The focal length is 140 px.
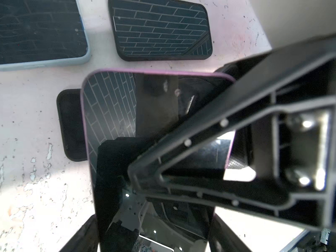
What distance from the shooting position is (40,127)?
0.445ft

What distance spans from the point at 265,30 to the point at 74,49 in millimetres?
357

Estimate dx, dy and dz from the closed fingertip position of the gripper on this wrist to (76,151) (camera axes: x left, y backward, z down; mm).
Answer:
(89, -52, -33)

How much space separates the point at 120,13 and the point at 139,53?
4.6 centimetres

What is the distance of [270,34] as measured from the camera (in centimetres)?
33.1

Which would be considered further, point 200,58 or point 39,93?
point 200,58

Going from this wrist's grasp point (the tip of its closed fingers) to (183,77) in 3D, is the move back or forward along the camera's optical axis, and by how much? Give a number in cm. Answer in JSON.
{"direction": "back", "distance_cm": 2.2}

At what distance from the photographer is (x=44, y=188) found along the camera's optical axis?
13.2 centimetres

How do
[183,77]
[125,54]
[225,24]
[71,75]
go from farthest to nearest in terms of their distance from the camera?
[225,24], [125,54], [71,75], [183,77]

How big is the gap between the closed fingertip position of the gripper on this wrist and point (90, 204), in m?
0.107

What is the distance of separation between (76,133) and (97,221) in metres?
0.102

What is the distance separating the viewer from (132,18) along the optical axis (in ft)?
0.604

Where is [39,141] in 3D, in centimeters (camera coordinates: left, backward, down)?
(13.7, -13.4, 1.5)

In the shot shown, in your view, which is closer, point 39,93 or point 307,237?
point 39,93

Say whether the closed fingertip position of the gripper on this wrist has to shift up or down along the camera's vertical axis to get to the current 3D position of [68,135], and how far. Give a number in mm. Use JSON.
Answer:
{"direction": "up", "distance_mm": 49}

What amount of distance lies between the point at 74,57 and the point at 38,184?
0.132 m

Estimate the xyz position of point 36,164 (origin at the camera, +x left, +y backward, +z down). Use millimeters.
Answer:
(139, -131, 38)

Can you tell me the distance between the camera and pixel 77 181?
14.7 centimetres

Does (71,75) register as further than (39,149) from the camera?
Yes

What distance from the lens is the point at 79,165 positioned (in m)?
0.149

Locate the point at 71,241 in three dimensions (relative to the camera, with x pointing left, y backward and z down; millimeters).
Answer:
(44, -56, 49)

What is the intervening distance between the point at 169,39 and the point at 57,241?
0.272 m

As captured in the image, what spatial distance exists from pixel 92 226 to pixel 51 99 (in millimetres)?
140

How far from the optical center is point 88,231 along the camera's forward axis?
63mm

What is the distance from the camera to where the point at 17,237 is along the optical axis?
0.389ft

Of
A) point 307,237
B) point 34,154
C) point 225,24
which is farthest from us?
point 307,237

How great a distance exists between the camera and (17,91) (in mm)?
130
